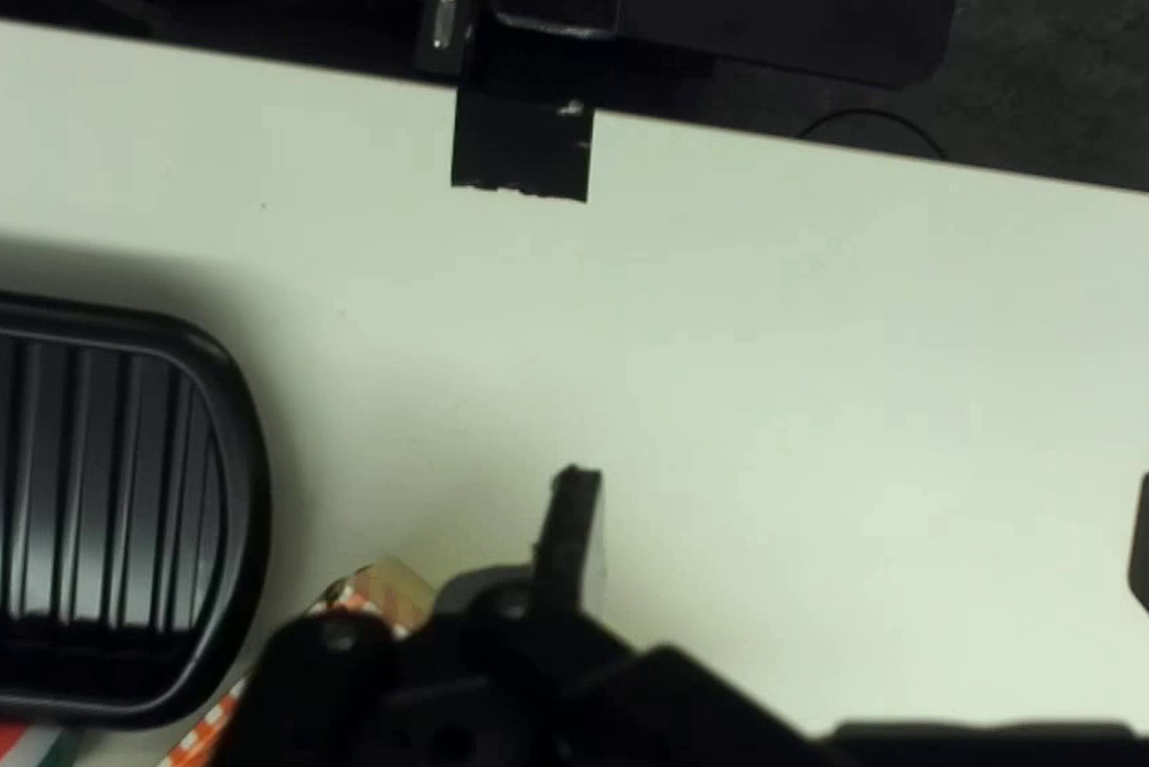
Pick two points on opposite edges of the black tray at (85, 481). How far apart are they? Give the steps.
Real span ≈ 15.0 cm
Opposite edges: (23, 721), (46, 299)
Span in the image = sqrt((46 - 23)^2 + (721 - 299)^2) = 423 px
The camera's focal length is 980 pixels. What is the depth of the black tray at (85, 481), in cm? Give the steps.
Depth = focal length * real span / span in the image = 980 * 15.0 / 423 = 34.8 cm
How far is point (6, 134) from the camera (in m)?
0.34
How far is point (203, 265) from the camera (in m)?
0.35
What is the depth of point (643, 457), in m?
0.38
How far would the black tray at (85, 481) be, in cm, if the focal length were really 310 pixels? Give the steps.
Depth = focal length * real span / span in the image = 310 * 15.0 / 423 = 11.0 cm
